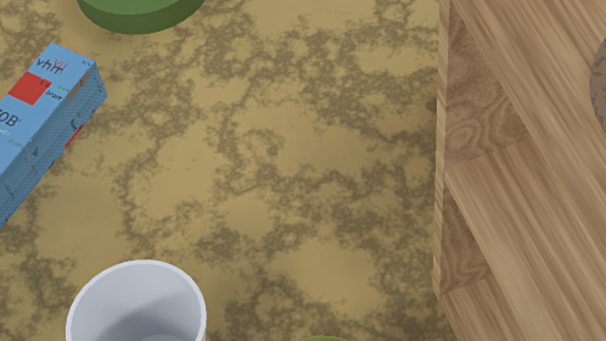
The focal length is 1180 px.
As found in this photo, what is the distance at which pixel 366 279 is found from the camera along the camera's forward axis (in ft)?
2.603

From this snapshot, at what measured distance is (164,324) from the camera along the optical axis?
771mm

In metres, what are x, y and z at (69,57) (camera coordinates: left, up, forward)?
(0.169, 0.082, 0.863)

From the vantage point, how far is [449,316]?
0.764m

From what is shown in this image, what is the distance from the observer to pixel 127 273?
2.396ft

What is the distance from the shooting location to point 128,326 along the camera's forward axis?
764 millimetres

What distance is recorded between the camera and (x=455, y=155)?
0.638m

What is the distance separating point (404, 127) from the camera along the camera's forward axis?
85.9 cm

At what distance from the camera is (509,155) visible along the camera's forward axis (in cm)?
64.7

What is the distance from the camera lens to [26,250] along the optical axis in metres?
0.828
